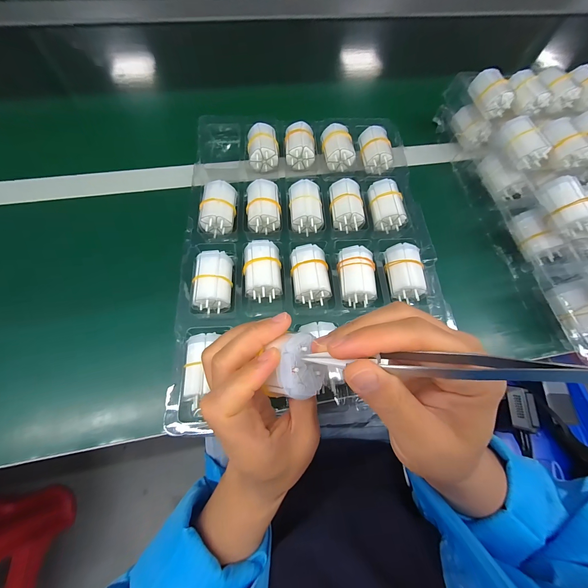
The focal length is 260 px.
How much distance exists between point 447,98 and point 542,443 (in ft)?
2.153

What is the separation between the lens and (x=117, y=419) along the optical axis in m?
0.242

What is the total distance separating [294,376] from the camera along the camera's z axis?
148 mm

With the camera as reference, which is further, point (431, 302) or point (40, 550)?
point (40, 550)

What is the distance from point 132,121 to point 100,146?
187 millimetres

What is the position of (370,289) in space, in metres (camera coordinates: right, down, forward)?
(0.080, -0.004, 0.276)

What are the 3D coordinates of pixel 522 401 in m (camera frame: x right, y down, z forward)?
(0.411, 0.194, 0.470)

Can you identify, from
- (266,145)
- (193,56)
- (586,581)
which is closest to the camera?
(586,581)

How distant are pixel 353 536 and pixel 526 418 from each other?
446mm

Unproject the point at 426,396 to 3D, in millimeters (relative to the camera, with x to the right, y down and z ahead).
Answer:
(68, 53, 135)

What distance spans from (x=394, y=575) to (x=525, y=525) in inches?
3.87

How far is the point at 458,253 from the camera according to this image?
1.231 ft

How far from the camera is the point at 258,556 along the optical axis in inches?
8.01

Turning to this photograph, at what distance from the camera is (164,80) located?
1356mm

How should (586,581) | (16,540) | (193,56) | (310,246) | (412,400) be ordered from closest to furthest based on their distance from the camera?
(412,400)
(586,581)
(310,246)
(16,540)
(193,56)

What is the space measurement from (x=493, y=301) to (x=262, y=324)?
33.3 cm

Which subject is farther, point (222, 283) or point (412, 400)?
point (222, 283)

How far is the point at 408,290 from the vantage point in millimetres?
277

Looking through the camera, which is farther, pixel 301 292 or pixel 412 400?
pixel 301 292

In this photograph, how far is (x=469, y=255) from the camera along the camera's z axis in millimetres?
363

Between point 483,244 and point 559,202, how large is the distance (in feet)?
0.265

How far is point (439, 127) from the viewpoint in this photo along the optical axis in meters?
0.409

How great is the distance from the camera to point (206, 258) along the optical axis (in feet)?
0.913
